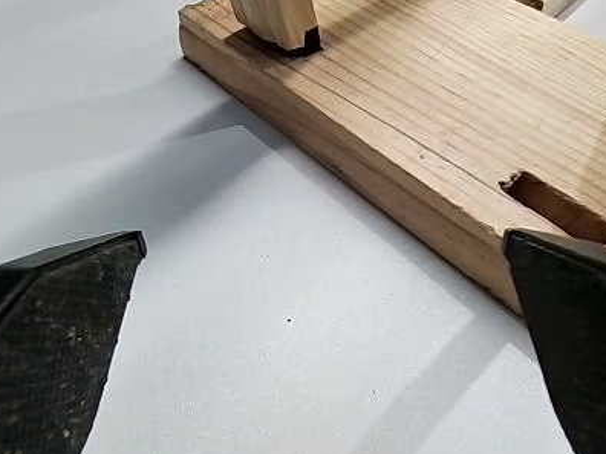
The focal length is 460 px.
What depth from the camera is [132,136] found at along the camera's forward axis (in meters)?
0.202

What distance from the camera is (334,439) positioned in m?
0.131

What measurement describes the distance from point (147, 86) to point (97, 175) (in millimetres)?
59

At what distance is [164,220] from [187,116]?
0.060m

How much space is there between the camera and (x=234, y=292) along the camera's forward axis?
15.8 cm

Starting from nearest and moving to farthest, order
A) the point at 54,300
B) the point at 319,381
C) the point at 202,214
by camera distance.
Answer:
1. the point at 54,300
2. the point at 319,381
3. the point at 202,214

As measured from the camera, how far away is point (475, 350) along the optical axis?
0.484 feet

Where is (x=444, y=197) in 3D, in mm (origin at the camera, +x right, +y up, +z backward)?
(48, 10, -155)

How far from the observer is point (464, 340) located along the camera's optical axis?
150 millimetres

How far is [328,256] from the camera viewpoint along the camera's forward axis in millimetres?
167

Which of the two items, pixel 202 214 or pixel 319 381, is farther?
pixel 202 214

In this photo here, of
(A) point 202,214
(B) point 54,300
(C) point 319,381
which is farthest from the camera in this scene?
(A) point 202,214

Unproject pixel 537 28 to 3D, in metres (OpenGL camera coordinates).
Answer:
(0.114, 0.097, -0.222)

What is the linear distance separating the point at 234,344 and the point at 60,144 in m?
0.121

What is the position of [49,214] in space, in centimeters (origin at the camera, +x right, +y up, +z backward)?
(-9.5, 0.5, -17.6)

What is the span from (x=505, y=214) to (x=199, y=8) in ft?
0.557

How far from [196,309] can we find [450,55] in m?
0.155

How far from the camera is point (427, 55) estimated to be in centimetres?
20.6

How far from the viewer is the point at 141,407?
0.135 meters

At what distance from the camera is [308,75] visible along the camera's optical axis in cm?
19.4

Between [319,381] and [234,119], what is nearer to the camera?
[319,381]

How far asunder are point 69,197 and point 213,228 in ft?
0.194

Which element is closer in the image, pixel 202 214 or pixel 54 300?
pixel 54 300
